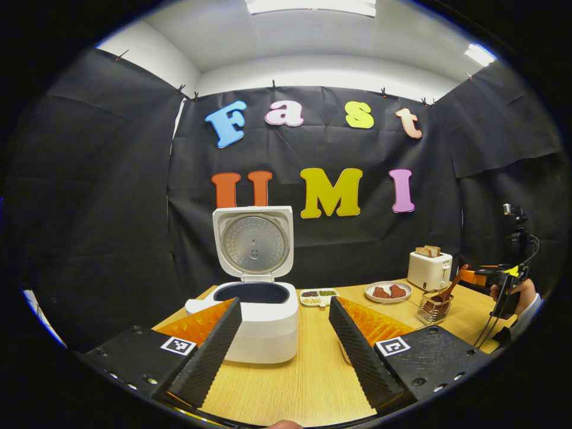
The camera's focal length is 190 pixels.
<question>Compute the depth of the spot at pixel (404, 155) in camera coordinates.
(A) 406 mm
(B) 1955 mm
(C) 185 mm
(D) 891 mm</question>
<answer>D</answer>
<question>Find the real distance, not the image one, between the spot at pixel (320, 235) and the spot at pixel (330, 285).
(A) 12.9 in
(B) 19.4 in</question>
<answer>A</answer>
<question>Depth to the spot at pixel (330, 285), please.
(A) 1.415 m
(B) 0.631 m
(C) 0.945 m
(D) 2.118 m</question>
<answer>C</answer>
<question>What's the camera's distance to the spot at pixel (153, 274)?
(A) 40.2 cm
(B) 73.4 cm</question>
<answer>B</answer>
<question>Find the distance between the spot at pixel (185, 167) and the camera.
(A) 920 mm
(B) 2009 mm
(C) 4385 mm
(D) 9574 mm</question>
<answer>A</answer>
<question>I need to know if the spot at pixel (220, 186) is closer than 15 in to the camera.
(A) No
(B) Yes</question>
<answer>A</answer>
